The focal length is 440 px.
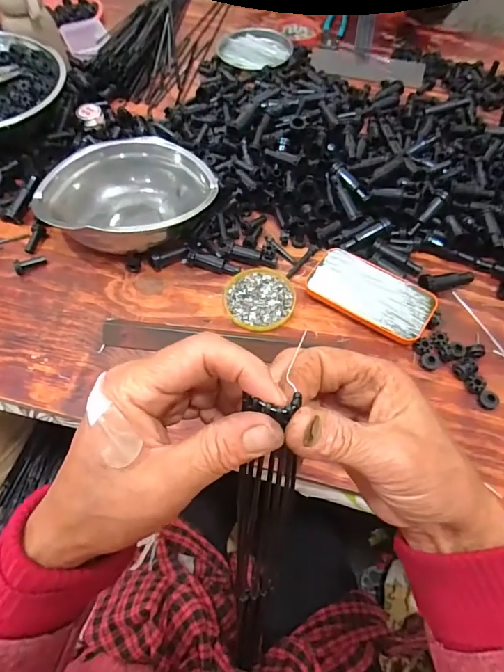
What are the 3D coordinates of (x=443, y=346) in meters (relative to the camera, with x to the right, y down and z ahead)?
(0.211, 0.012, 0.486)

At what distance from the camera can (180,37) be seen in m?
0.85

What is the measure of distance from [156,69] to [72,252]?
1.374 ft

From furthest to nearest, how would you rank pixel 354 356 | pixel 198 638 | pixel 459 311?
pixel 459 311, pixel 198 638, pixel 354 356

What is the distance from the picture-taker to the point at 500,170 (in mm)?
584

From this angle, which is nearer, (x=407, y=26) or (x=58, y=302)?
(x=58, y=302)

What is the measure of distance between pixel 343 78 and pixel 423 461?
0.77 m

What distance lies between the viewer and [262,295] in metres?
0.54

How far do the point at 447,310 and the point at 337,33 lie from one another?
25.39 inches

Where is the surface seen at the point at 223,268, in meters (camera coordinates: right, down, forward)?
(-0.035, -0.082, 0.541)

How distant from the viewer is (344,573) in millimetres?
580

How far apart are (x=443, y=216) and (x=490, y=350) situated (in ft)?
0.63

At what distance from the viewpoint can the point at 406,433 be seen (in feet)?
0.71

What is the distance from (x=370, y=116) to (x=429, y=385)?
1.526ft

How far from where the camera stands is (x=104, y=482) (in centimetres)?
19.1

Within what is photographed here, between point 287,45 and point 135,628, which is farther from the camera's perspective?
point 287,45

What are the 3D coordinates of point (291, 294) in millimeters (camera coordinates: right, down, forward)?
(47, -50, 531)

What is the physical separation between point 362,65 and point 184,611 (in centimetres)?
88.8

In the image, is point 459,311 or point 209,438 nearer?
point 209,438

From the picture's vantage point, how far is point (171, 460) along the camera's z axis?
0.19 meters

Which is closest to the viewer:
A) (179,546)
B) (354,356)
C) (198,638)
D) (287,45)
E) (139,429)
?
(139,429)

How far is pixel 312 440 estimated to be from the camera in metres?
0.20

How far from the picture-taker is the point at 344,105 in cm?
70.6
